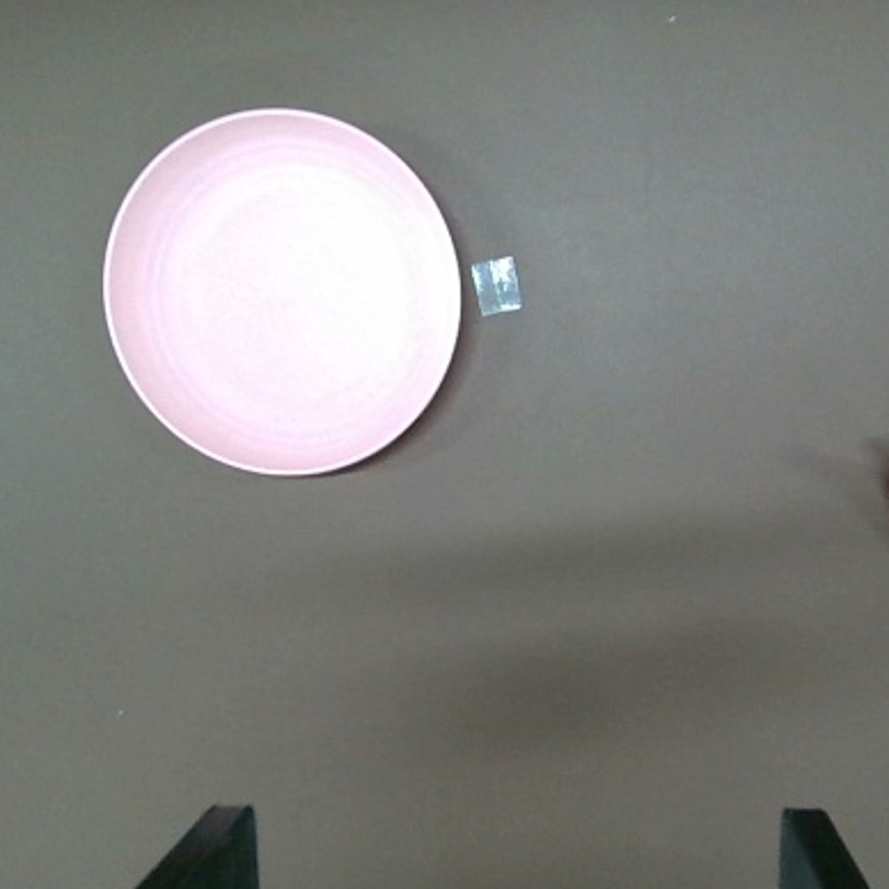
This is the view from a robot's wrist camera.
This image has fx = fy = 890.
Suppose I mirror this picture across its vertical axis. Would the pink plate at (282, 266) then appear on the right or left?

right

Turning the camera which way, left or right, would succeed in moving the pink plate at (282, 266) toward the centre of the frame?

left

